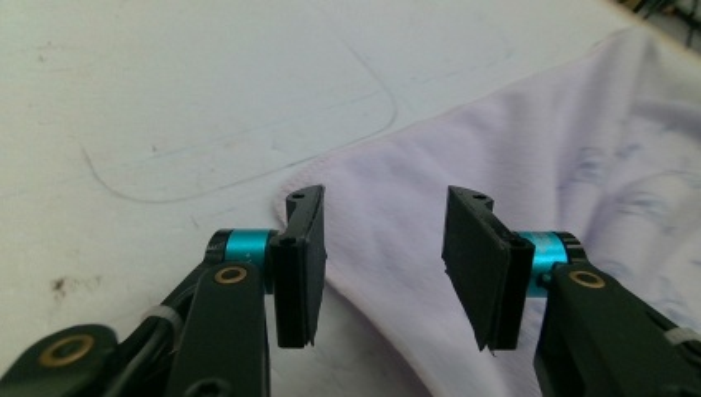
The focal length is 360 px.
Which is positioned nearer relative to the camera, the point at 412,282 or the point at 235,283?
the point at 235,283

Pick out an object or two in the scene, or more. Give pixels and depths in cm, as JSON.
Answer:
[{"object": "cloth", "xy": [577, 166], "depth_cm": 18.9}]

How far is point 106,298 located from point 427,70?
201mm

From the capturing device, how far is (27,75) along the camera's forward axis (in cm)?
15.0

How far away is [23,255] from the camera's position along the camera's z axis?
0.110 m

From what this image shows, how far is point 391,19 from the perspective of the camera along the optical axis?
0.824 ft

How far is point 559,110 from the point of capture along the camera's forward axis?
0.213 meters

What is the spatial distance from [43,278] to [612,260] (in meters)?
0.220

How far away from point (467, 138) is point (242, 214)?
0.409ft

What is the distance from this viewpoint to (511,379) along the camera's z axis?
123mm

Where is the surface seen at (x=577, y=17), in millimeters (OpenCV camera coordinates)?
(218, -174, 341)

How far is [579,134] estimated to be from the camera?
205mm

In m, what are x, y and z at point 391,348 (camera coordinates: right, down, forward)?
(0.013, 0.050, 0.120)

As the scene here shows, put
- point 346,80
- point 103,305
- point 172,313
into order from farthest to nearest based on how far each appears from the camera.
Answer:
1. point 346,80
2. point 103,305
3. point 172,313

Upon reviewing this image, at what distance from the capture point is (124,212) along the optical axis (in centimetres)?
12.6

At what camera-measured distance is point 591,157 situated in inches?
7.65

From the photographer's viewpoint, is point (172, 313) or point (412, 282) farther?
point (412, 282)

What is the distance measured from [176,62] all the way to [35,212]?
0.094 metres
